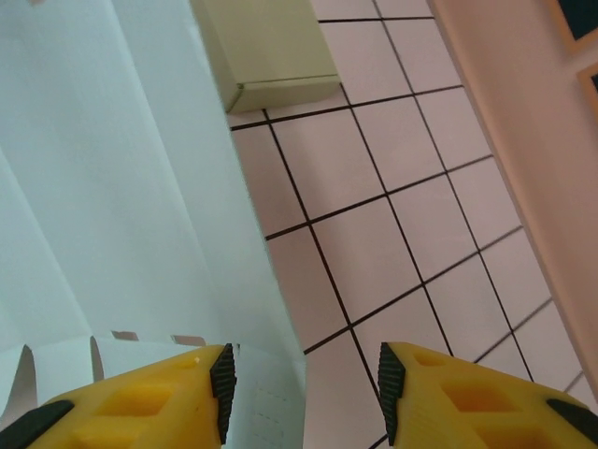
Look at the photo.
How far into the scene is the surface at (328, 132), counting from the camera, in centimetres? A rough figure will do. ~37 centimetres.
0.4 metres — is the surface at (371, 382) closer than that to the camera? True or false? True.
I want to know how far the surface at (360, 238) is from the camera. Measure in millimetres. ~355 millimetres.
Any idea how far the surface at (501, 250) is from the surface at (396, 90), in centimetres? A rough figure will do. ~23 centimetres.
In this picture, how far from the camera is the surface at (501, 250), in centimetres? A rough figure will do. ~45 centimetres.
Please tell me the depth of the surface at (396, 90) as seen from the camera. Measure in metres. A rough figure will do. ~0.42 metres.
